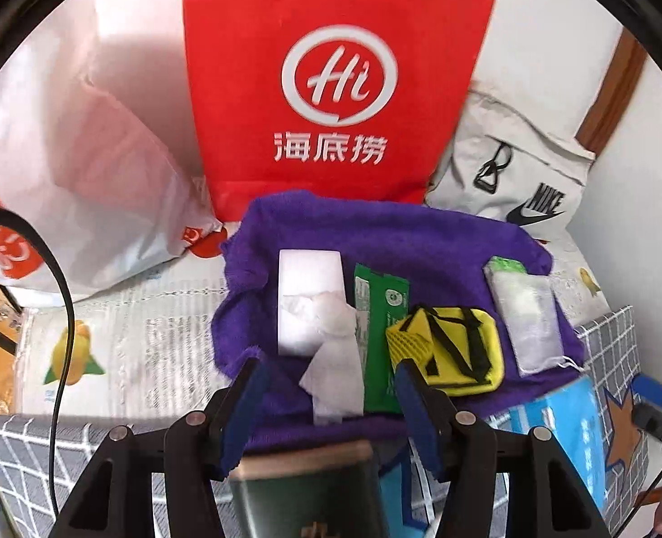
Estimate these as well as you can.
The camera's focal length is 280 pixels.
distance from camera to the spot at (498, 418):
7.6 inches
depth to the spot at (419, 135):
8.7 inches
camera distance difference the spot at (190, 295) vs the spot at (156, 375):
1.8 inches
